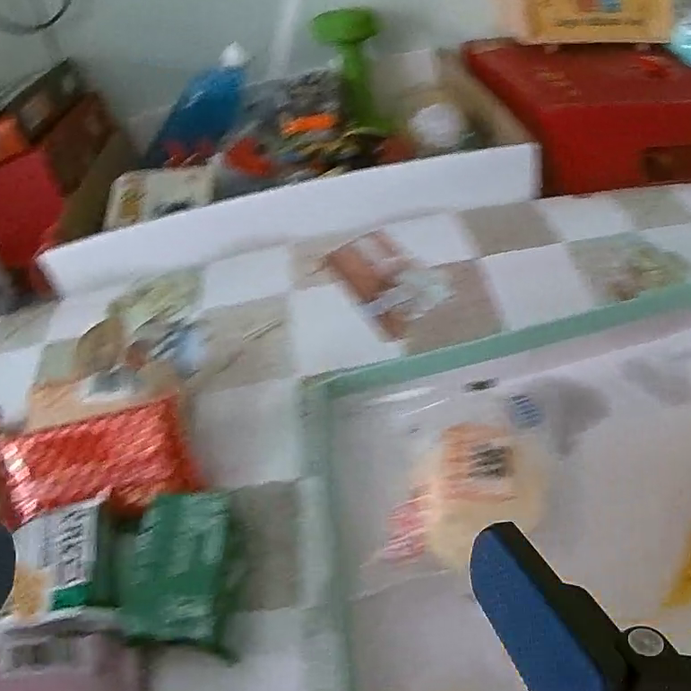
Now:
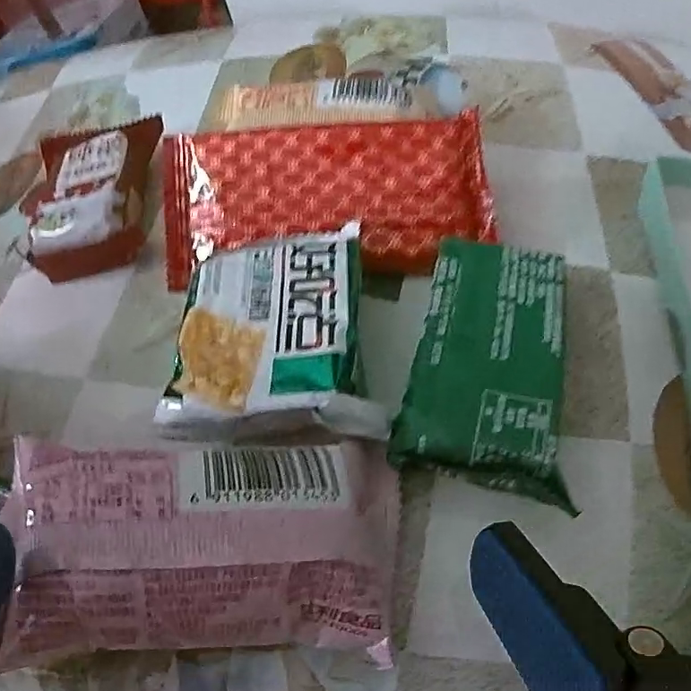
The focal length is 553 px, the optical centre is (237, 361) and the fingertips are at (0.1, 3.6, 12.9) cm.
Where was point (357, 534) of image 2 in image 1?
[96, 686]
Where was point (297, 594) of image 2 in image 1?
out of view
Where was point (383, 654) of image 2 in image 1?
out of view
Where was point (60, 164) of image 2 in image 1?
out of view
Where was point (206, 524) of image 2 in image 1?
[12, 683]
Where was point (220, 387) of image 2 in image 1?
[25, 609]
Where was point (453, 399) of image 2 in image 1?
[149, 604]
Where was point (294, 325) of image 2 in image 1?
[63, 568]
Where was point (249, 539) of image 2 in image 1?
[33, 690]
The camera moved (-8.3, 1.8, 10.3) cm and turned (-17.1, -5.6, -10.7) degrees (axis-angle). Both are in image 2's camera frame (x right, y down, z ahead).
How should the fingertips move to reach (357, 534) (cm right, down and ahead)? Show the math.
Same point in image 1: (96, 686)
Lens distortion: too large to triangulate
Depth by eye ≈ 12.1 cm
Right of the camera ≈ 2.8 cm
Down from the camera ≈ 4.0 cm
Offset = (right, down, depth) - fingertips = (2.8, 4.0, 12.1) - (0.1, 3.6, 12.9) = (2.7, 0.4, -0.8) cm
Between the fingers? maybe
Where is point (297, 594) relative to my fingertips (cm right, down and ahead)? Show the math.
Same point in image 1: out of view, so can't triangulate
Depth by eye ≈ 11.3 cm
Right of the camera ≈ 1.3 cm
Down from the camera ≈ 5.1 cm
Offset = (right, down, depth) - fingertips = (1.3, 5.1, 11.3) - (0.1, 3.6, 12.9) = (1.2, 1.5, -1.6) cm
Between the fingers? yes
